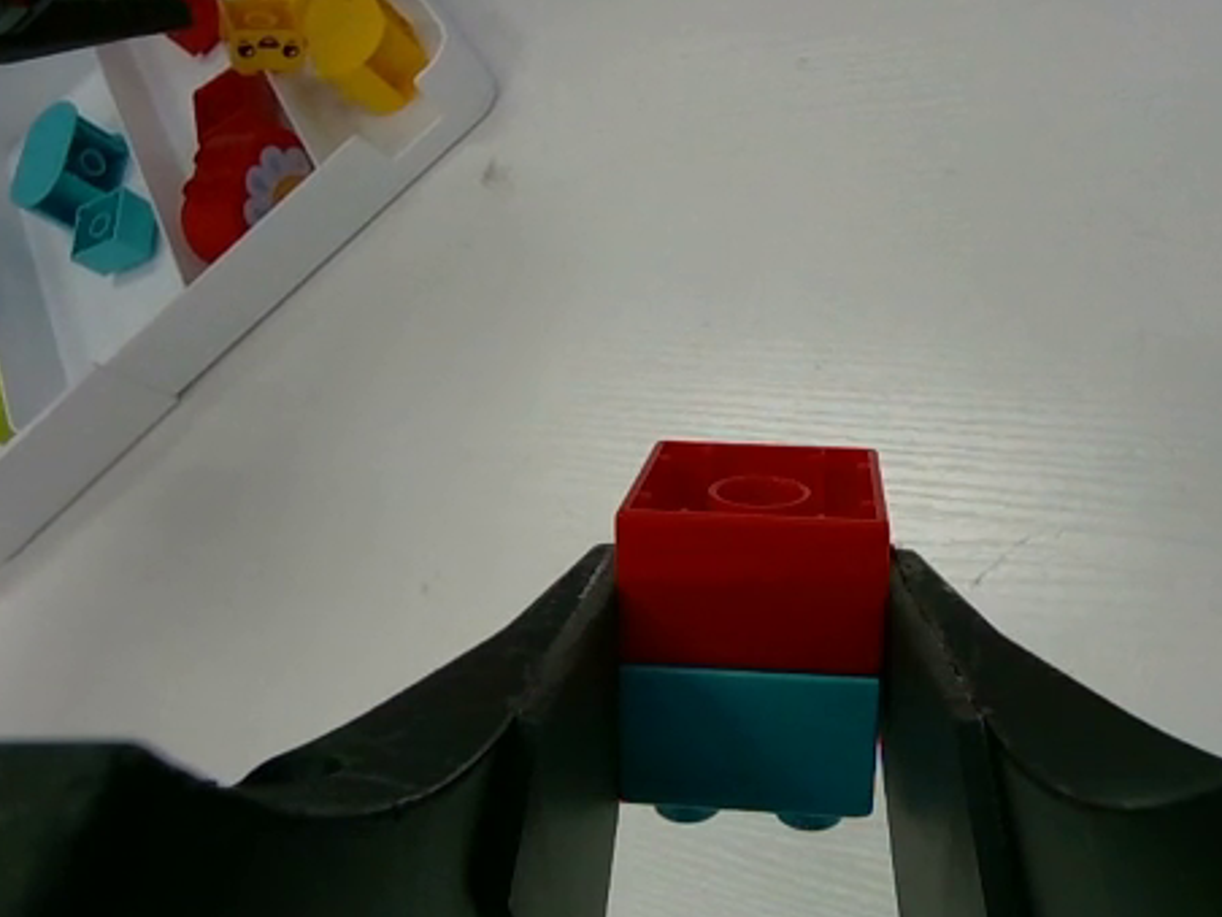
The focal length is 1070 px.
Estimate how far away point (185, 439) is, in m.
0.48
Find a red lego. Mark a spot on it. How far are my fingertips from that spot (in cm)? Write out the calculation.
Where the fingertips would meet: pixel (750, 569), depth ≈ 14.9 cm
Red lego: pixel (750, 547), depth ≈ 12.5 cm
Forward = object depth − fingertip depth = 12.5 − 14.9 = -2.4 cm
Right of the fingertips ≈ 0.0 cm
Down from the fingertips ≈ -0.6 cm
Straight-line distance = √(forward² + right² + down²) = √((-2.4)² + 0.0² + (-0.6)²) = 2.5 cm
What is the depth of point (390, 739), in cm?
8.1
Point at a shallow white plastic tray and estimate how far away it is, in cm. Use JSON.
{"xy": [71, 328], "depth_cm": 53.4}
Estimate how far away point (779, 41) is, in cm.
41.4
